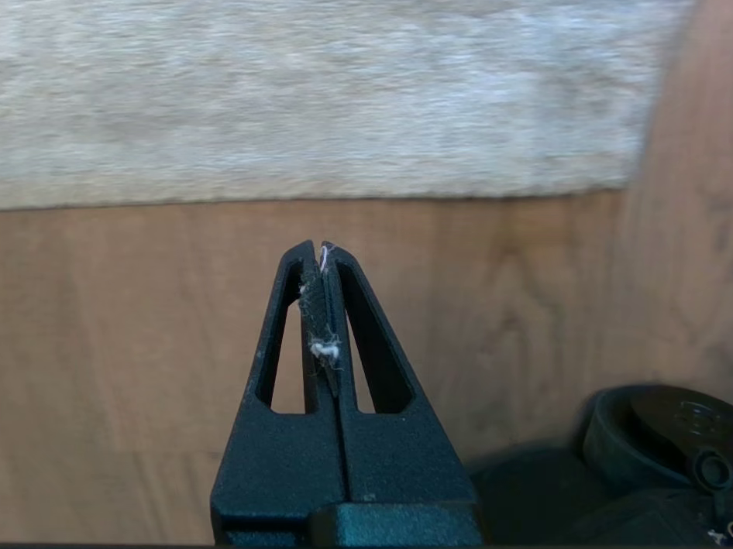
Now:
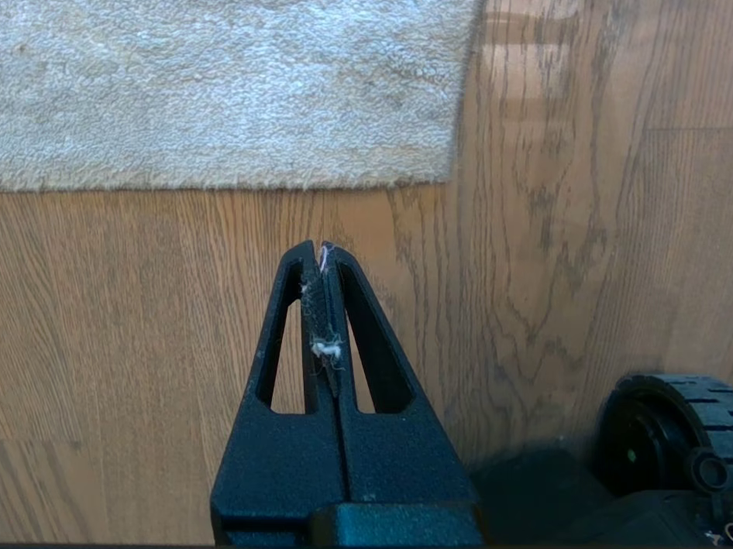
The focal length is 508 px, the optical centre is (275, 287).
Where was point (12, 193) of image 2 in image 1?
[184, 204]
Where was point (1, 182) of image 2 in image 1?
[174, 193]
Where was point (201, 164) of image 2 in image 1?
[388, 173]
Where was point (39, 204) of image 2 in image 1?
[210, 215]
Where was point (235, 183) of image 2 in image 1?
[420, 192]
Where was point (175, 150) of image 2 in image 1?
[362, 159]
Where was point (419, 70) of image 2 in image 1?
[627, 77]
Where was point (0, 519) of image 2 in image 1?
[128, 531]
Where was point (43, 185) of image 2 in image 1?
[216, 195]
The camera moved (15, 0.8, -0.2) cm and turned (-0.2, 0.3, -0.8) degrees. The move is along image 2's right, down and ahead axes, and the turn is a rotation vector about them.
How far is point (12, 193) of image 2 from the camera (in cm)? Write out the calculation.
Match in image 1: (184, 204)
Lens distortion: small
Corrected for the turn = (184, 204) rotated by (0.2, -0.3, 0.8) degrees = (182, 201)
Shift in x = 182 - 12 = 170 px
Pixels from centre = 182 - 275 = -93 px
Depth = (focal length · move right - pixels from centre · move ahead) / shift = (508 · 15 - (-93) · (-0.2)) / 170 = (7620 - 18.6) / 170 = 7601.4 / 170 = 44.7 cm
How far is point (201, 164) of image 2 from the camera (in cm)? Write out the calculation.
Match in image 1: (388, 173)
Lens distortion: small
Corrected for the turn = (388, 173) rotated by (0.2, -0.3, 0.8) degrees = (387, 173)
Shift in x = 387 - 201 = 186 px
Pixels from centre = 387 - 275 = 112 px
Depth = (focal length · move right - pixels from centre · move ahead) / shift = (508 · 15 - 112 · (-0.2)) / 186 = (7620 - (-22.4)) / 186 = 7642.4 / 186 = 41.1 cm
